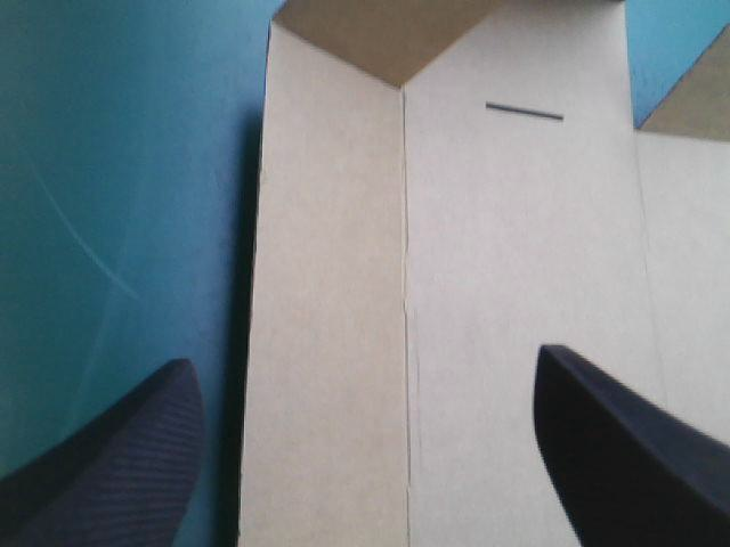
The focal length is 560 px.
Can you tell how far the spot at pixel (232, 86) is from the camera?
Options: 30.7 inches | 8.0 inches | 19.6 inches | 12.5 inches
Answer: 12.5 inches
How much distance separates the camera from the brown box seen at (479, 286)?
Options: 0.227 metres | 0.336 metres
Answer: 0.336 metres
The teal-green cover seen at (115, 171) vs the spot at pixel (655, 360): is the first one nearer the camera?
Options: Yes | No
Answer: Yes
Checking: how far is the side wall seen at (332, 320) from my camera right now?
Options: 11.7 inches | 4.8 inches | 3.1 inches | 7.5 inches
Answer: 11.7 inches
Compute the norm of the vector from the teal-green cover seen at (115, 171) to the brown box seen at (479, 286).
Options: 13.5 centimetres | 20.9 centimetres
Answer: 20.9 centimetres
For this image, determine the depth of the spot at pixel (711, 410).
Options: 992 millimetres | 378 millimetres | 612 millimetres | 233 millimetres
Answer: 378 millimetres
